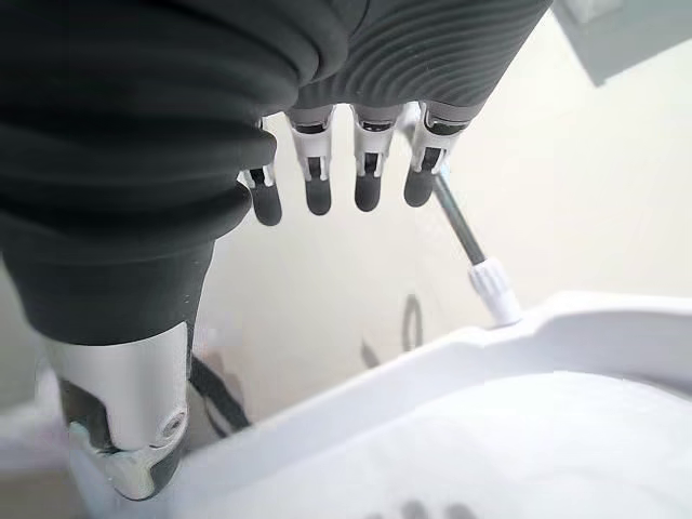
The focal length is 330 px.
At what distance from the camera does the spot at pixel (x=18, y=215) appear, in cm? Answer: approximately 4.1 centimetres
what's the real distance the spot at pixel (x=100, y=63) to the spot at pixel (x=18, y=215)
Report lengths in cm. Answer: approximately 2.2 centimetres
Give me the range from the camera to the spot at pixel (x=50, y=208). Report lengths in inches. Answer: approximately 1.6 inches
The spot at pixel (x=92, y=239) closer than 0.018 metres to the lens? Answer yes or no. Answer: no
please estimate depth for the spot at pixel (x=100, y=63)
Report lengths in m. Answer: approximately 0.035 metres
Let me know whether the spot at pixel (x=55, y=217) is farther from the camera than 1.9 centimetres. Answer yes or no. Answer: yes
